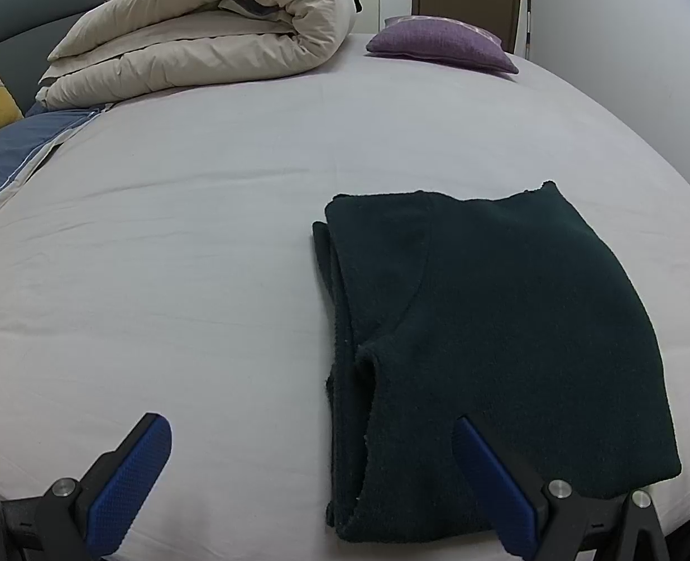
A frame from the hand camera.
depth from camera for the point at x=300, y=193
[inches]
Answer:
13.5 inches
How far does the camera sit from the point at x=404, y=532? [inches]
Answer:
4.5 inches
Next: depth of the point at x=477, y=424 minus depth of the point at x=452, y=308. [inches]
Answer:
-4.2 inches
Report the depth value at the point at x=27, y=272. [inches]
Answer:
10.5 inches
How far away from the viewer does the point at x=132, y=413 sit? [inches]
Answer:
7.1 inches
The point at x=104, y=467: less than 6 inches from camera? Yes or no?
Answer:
yes
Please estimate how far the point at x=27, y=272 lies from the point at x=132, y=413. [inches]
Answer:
10.3 inches
